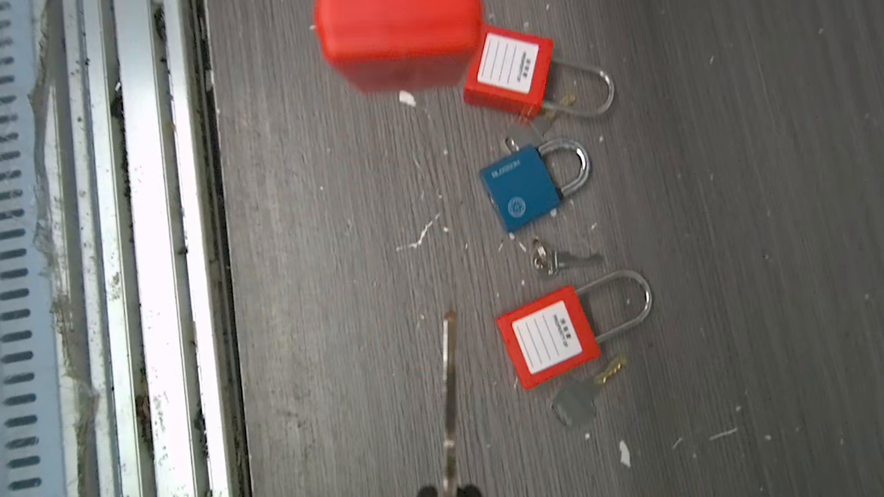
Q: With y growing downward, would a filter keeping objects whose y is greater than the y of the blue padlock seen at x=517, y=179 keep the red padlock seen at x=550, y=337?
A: yes
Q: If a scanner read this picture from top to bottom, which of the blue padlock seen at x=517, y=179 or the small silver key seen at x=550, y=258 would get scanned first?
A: the blue padlock
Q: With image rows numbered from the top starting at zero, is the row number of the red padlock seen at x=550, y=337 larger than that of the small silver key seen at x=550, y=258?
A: yes
